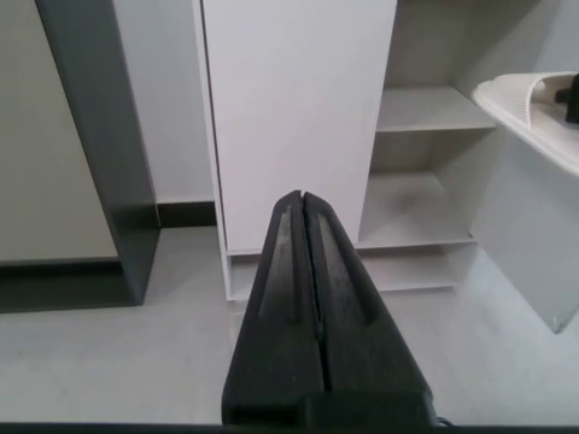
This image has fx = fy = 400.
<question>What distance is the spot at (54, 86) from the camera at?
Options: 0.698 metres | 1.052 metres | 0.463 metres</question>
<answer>0.463 metres</answer>
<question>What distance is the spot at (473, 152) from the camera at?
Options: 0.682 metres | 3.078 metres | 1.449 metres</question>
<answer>0.682 metres</answer>
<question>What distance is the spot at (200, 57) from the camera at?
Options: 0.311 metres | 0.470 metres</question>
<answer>0.470 metres</answer>
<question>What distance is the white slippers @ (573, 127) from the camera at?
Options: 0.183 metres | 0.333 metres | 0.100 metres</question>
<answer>0.333 metres</answer>
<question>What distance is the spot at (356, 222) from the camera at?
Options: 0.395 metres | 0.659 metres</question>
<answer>0.659 metres</answer>
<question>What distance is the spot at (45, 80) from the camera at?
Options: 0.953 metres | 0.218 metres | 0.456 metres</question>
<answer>0.456 metres</answer>
